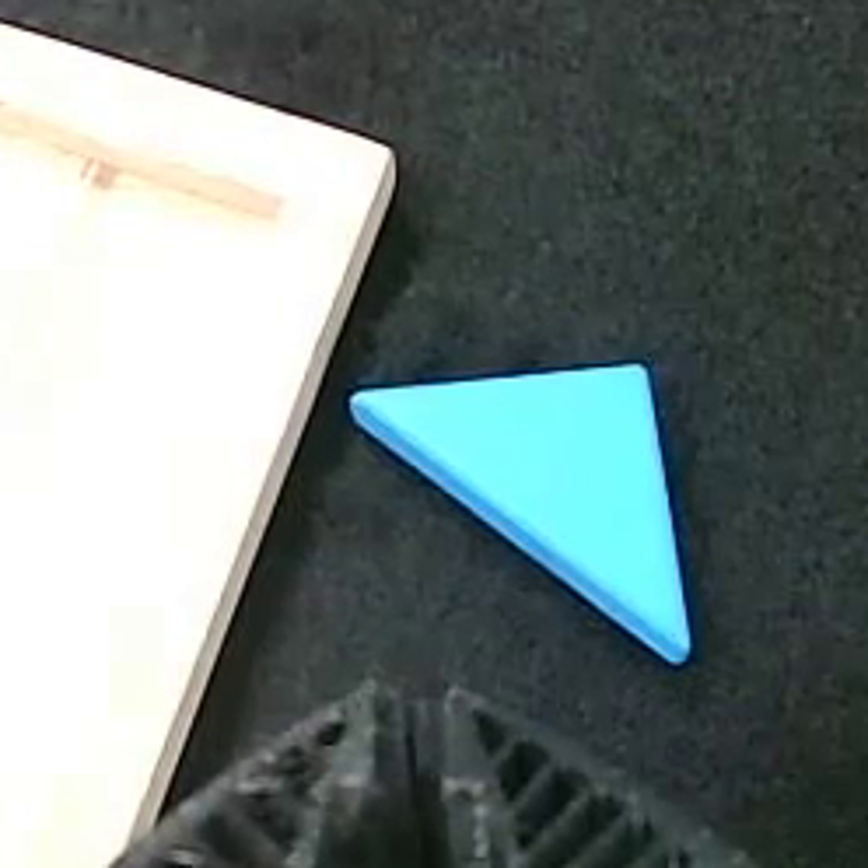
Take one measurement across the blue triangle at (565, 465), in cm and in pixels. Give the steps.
Physical span ~ 2.5 cm
Edge pixels: (509, 540), (641, 368)
Span in the image = sqrt((641 - 509)**2 + (540 - 368)**2) = 217 px
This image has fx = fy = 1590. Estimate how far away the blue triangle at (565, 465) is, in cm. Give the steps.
Depth = focal length * physical span / span in the image = 1590 * 2.5 / 217 = 18.3 cm
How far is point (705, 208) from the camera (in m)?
0.196
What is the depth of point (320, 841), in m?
0.113
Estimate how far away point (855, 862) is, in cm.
17.5
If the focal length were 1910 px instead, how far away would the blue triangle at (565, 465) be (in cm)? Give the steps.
Depth = focal length * physical span / span in the image = 1910 * 2.5 / 217 = 22.0 cm
